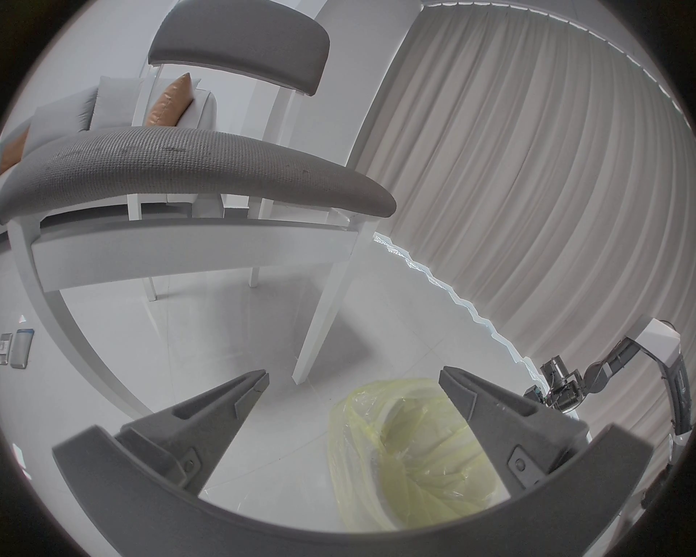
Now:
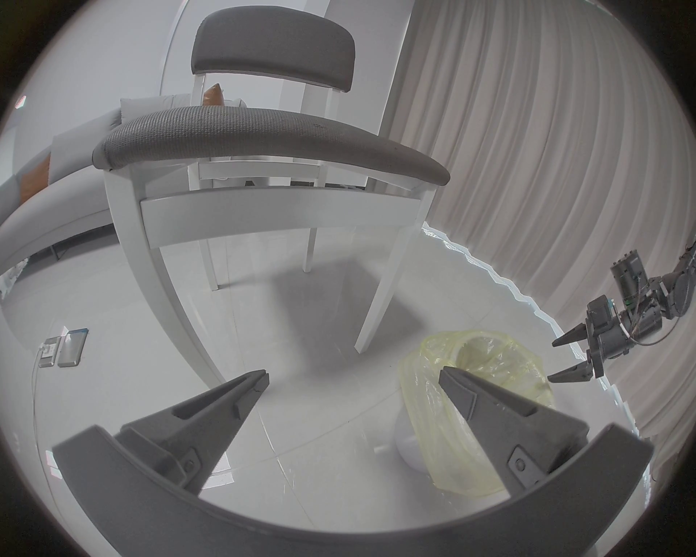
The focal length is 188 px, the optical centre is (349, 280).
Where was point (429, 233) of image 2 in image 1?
[392, 250]
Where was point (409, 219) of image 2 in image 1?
[344, 253]
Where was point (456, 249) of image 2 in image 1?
[417, 268]
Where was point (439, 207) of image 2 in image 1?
[404, 224]
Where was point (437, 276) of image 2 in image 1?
[394, 297]
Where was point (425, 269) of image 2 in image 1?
[382, 289]
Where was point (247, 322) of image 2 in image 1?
[181, 341]
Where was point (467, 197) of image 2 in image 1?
[433, 217]
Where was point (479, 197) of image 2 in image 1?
[446, 218]
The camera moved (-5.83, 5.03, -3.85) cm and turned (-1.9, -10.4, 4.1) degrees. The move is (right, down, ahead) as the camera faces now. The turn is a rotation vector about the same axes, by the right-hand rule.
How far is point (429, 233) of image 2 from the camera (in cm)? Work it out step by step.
In image 1: (392, 250)
Lens distortion: small
Without the rotation = (392, 250) rotated by (1.9, 10.4, -4.1) degrees = (428, 237)
Disparity in y = 237 - 233 = 4 px, too small to triangulate
Depth by eye ≈ 148.7 cm
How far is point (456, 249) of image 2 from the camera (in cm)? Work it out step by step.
In image 1: (417, 268)
Lens distortion: too large to triangulate
Depth by eye ≈ 133.0 cm
